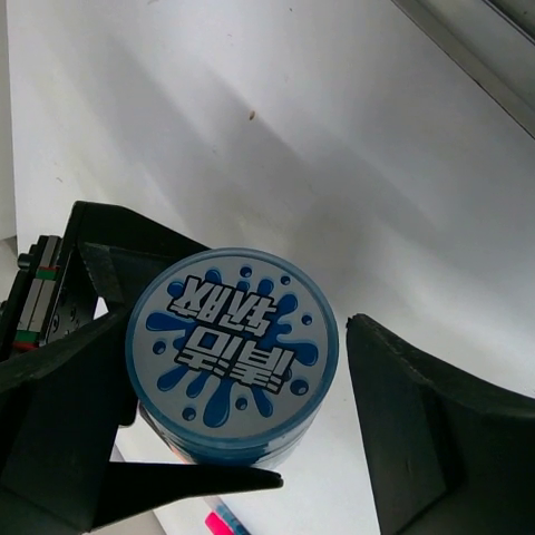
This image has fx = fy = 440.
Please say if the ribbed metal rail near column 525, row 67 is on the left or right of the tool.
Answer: The ribbed metal rail near column 525, row 67 is positioned to the gripper's right.
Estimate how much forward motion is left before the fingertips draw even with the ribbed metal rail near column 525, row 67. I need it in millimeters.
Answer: Moving straight along its axis, the tool tip reaches the level of the ribbed metal rail near column 525, row 67 after 51 millimeters.
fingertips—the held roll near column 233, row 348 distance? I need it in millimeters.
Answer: The gap from the gripper tips to the held roll near column 233, row 348 is around 31 millimeters.
